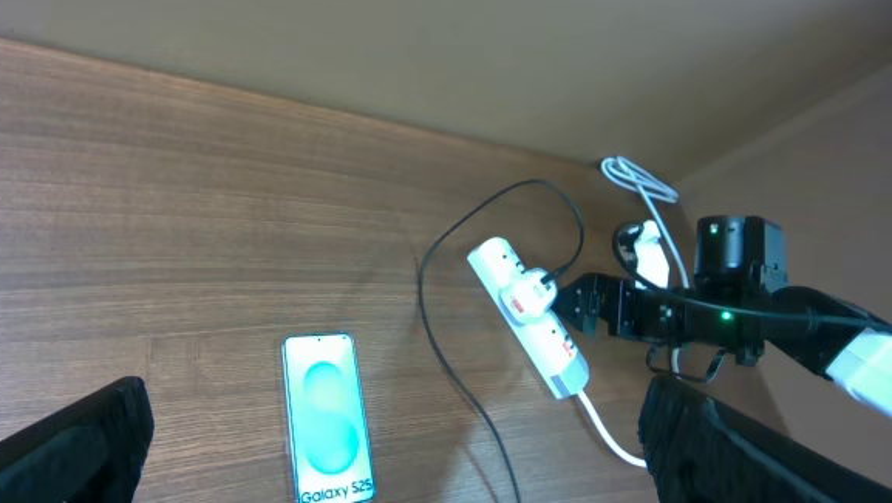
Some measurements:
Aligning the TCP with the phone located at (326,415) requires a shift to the left.
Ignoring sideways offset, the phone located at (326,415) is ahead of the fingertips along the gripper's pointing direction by 25.2 cm.
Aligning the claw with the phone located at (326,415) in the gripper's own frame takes 6.2 cm to the left and 27.2 cm down.
